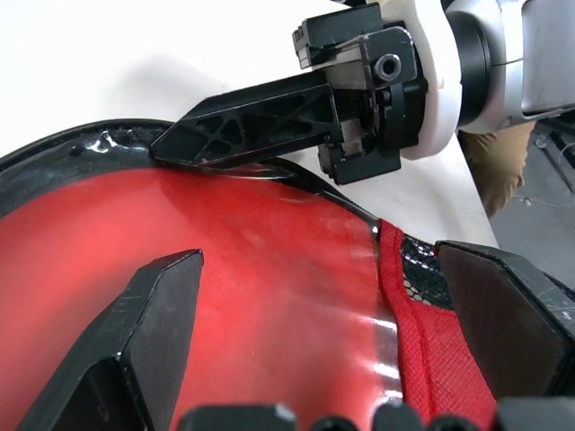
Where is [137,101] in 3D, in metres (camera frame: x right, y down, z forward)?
(-0.077, -0.060, 0.182)

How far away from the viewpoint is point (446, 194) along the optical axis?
0.252 meters

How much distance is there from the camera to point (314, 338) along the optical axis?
0.439 ft

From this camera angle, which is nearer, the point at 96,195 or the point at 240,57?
the point at 96,195

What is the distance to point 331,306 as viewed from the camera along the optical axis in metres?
0.146

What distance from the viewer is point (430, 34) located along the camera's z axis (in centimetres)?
11.4

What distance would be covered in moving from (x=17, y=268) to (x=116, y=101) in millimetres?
99

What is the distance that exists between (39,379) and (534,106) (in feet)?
0.636

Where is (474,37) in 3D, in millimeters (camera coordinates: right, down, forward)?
(69, -67, 129)

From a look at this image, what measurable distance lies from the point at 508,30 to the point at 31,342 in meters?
0.190

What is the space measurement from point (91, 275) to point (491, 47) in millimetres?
161

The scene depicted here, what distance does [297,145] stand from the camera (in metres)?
0.142

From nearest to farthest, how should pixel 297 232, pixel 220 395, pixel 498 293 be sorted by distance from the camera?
pixel 498 293 → pixel 220 395 → pixel 297 232

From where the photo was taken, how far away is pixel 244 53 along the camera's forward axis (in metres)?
0.258

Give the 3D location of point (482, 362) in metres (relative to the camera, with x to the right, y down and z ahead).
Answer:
(0.045, 0.034, 0.081)

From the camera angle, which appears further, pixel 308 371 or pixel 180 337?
pixel 308 371

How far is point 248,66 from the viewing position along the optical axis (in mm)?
248

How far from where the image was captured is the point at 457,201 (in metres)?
0.251

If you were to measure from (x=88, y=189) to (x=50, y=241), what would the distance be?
0.85 inches

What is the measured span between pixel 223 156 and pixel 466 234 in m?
0.172

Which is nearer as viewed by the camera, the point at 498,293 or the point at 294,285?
the point at 498,293

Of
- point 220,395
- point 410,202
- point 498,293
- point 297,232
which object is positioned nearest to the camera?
point 498,293

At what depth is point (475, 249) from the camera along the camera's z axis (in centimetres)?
8.7
